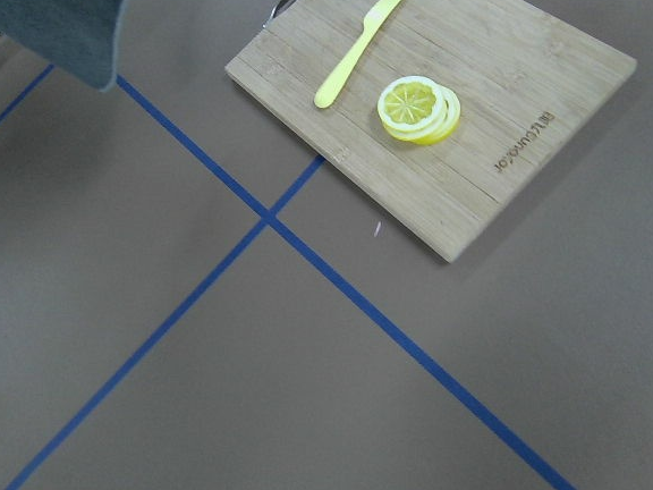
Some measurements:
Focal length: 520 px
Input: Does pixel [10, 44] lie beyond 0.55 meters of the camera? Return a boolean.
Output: true
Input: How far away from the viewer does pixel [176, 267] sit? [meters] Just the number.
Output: 0.532
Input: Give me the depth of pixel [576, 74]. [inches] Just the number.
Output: 18.4
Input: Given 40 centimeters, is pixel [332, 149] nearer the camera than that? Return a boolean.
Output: false
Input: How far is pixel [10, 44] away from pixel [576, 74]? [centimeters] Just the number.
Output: 72.2
